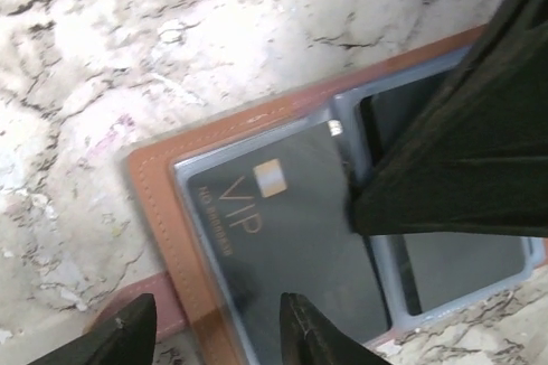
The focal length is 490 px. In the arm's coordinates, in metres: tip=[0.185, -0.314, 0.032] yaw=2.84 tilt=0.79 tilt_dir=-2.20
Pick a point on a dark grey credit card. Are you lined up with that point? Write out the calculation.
Dark grey credit card: pixel (271, 197)
Going straight down, the gripper lands at: (203, 290)
Gap right in the image: about 0.024 m
Gap up in the image: about 0.031 m
Image right, in the arm's axes = (cos(yaw), sin(yaw)) = (cos(2.84), sin(2.84)) = (-0.955, 0.297)
Image up, in the arm's axes = (-sin(yaw), cos(yaw)) = (-0.297, -0.955)
Move = gap right * image right + gap up * image up = 0.024 * (-0.955, 0.297) + 0.031 * (-0.297, -0.955) = (-0.032, -0.022) m
Target = tip + move = (0.185, -0.314) + (-0.032, -0.022) = (0.153, -0.336) m
Distance to move = sqrt((-0.032)^2 + (-0.022)^2) = 0.039 m
Lined up (within 0.02 m)? 0.039 >= 0.02, so no
